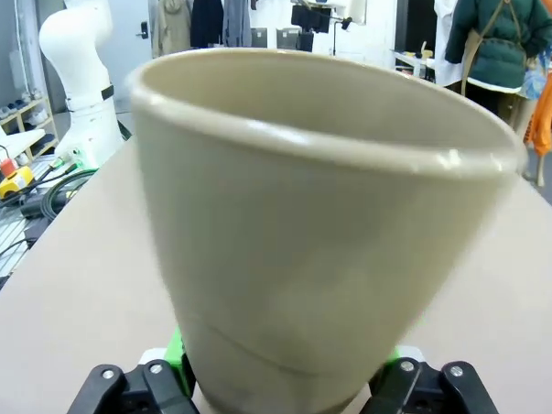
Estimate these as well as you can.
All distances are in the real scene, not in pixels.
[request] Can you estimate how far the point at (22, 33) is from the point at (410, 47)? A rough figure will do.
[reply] Around 178 inches
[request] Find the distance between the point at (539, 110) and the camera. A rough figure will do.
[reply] Around 73 inches
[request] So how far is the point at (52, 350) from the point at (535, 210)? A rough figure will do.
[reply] Around 19 inches
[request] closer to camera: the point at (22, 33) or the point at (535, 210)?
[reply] The point at (535, 210)
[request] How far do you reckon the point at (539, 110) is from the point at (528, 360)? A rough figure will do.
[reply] Around 103 inches
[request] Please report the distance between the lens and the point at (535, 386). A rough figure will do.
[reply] Around 6 inches
